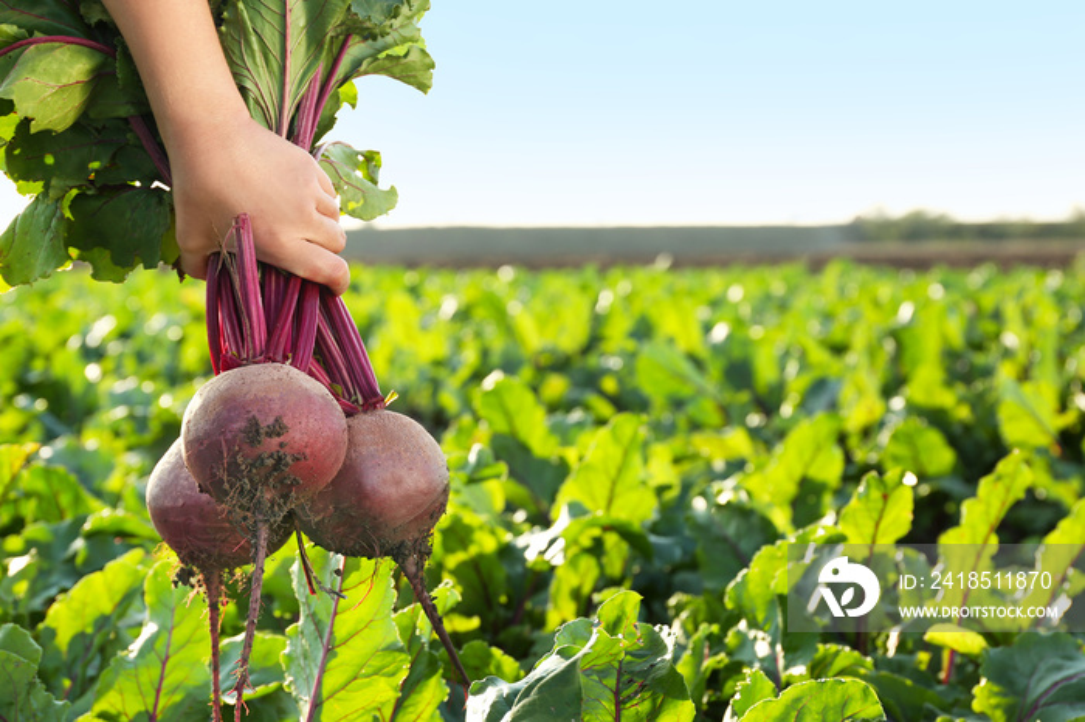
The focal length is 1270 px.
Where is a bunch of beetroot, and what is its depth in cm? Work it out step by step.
Location: (292, 443)
Edges: (241, 713), (245, 216)
Apparent size = sqrt((245 - 241)^2 + (713 - 216)^2) = 497 px
Real size: about 27.6 cm
Depth = focal length * real size / apparent size = 1270 * 27.6 / 497 = 70.5 cm
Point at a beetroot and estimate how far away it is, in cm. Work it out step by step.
Location: (262, 456)
Edges: (237, 716), (272, 363)
Apparent size = sqrt((272 - 237)^2 + (716 - 363)^2) = 355 px
Real size: about 18.8 cm
Depth = focal length * real size / apparent size = 1270 * 18.8 / 355 = 67.3 cm
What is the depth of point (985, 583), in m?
0.94
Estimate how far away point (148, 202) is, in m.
0.76
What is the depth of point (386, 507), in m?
0.71
